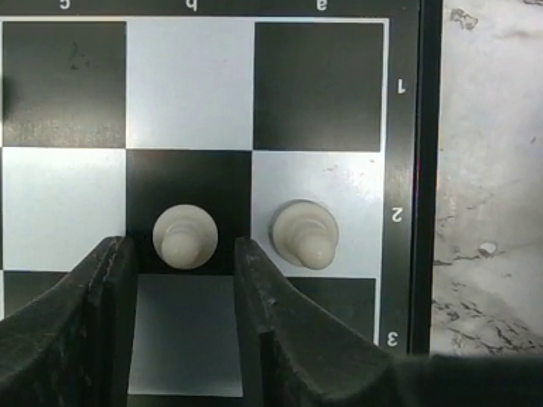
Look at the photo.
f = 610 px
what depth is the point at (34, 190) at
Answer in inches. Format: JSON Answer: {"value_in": 5.9}
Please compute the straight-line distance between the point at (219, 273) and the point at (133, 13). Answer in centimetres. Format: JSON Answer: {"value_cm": 6.8}
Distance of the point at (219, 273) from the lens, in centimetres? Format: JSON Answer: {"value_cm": 15.6}
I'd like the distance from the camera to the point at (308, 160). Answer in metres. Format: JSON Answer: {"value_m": 0.154}
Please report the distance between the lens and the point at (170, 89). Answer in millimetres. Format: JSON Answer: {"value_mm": 150}
